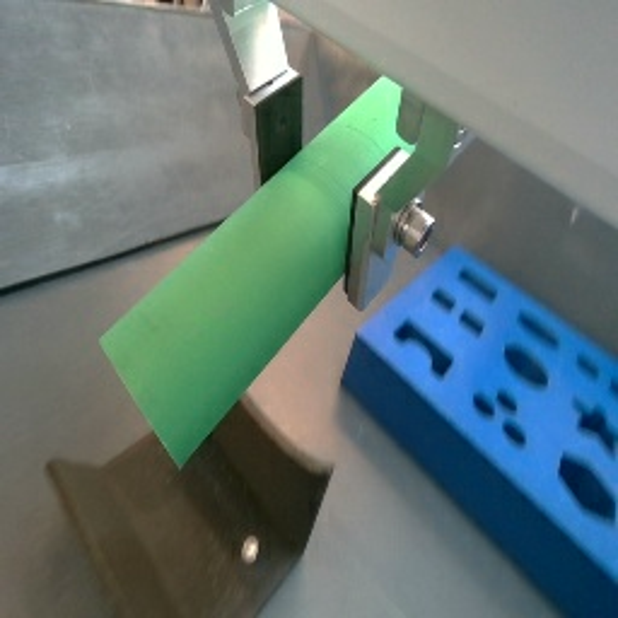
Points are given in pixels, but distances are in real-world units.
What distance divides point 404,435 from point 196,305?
25.2 cm

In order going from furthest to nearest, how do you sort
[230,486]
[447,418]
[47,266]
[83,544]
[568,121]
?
[47,266]
[447,418]
[230,486]
[83,544]
[568,121]

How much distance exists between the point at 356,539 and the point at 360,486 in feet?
0.112

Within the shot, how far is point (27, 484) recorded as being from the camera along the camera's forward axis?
0.237 meters

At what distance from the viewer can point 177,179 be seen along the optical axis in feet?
1.437

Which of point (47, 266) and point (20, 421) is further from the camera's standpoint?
point (47, 266)

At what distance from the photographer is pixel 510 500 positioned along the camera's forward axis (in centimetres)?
27.0

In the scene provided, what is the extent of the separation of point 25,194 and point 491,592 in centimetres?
45.5

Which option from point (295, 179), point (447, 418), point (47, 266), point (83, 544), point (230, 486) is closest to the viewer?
point (295, 179)

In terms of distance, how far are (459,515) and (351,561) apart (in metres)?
0.102

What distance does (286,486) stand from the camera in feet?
0.764

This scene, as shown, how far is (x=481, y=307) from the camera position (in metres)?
0.401

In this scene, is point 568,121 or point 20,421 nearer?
point 568,121

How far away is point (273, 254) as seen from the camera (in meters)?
0.122

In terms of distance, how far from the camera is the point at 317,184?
0.134 meters

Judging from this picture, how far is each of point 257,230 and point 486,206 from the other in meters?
0.491

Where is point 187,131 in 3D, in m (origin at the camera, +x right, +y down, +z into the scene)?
(-0.140, -0.162, 0.455)

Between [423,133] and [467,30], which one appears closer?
[467,30]

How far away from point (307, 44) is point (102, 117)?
14.62 inches

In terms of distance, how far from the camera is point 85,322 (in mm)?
329

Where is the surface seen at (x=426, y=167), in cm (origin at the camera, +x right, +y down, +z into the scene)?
(3.7, -3.1, 11.1)

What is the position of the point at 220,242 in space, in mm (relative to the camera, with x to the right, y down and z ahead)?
(-27, -17, 125)

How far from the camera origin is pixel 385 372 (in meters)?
0.317
